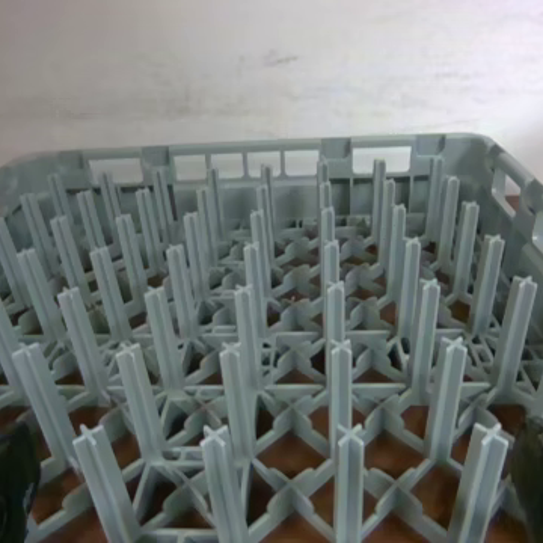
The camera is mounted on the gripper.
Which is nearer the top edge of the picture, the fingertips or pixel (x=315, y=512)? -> The fingertips
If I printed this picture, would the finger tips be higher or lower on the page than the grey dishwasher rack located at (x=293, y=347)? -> Lower
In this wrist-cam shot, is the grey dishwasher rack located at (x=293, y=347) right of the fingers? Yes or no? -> Yes
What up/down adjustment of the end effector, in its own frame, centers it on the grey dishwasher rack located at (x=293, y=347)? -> Down by 0.126 m
